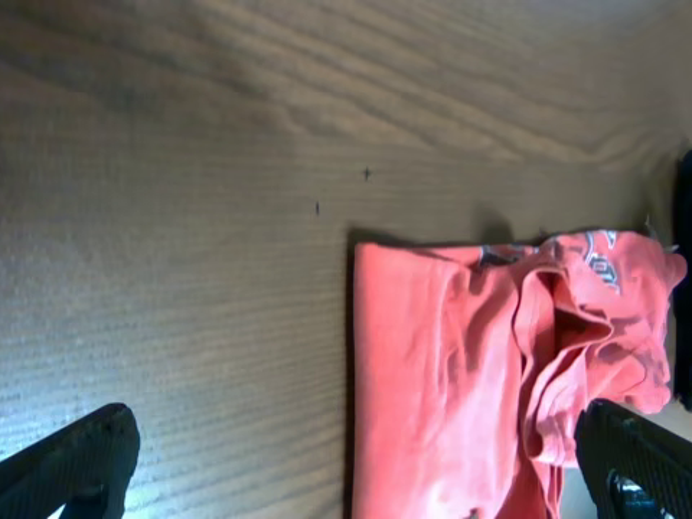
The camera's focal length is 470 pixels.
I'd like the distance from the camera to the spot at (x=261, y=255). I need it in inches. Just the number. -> 8.4
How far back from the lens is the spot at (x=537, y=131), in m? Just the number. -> 0.369
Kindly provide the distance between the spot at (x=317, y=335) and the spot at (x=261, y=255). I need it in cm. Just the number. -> 5.1
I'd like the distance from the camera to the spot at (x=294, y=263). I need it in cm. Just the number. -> 22.5
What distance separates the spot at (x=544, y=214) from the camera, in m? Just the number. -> 0.378
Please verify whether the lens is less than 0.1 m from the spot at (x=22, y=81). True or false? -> false
